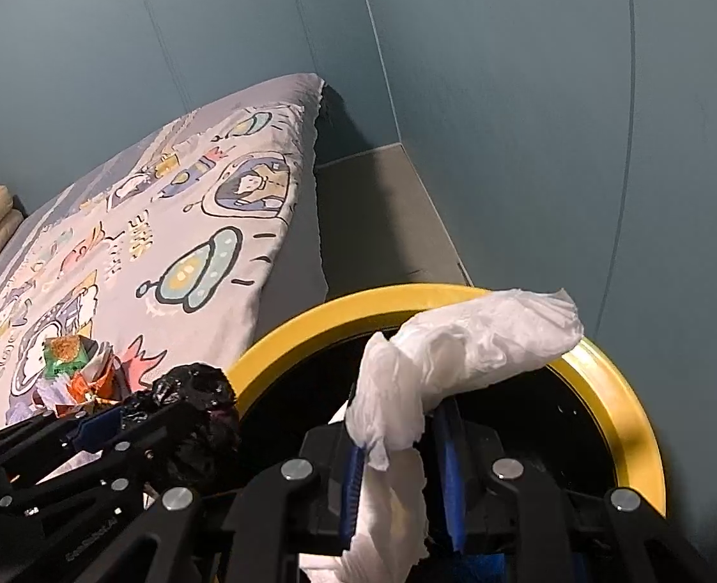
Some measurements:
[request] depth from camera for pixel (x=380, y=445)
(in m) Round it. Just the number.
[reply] 0.10
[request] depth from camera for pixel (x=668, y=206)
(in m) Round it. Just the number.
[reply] 0.19
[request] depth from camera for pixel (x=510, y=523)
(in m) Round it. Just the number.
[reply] 0.06
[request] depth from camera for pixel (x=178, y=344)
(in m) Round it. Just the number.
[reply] 0.40
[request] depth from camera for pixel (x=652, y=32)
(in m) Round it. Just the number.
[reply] 0.14
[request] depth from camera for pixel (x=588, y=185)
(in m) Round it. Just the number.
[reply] 0.29
